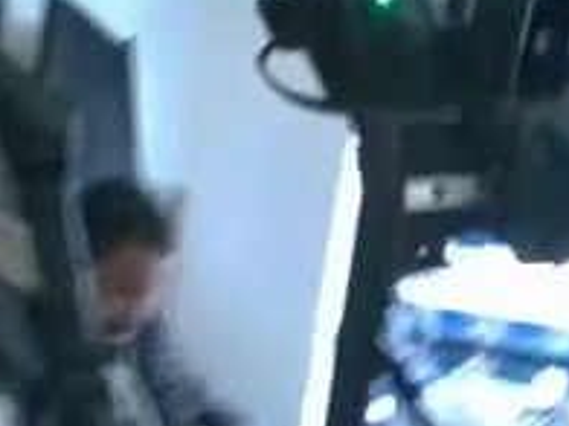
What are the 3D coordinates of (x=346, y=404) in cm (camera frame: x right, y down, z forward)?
(5.3, 16.1, 77.5)

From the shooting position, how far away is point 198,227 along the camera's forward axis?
350.2 centimetres

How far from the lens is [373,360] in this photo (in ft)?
2.54

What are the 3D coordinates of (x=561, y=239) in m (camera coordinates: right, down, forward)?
(0.100, 0.010, 0.334)

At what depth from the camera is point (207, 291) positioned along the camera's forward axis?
3.46 meters

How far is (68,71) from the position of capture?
2.68 metres

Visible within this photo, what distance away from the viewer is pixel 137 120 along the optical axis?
309.0cm

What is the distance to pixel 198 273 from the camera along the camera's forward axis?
3.48m

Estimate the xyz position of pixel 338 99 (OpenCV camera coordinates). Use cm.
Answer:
(2.4, -4.8, 41.5)

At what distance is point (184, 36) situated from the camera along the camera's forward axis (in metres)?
3.37

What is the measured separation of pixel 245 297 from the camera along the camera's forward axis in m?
3.40

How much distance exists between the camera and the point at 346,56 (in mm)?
403
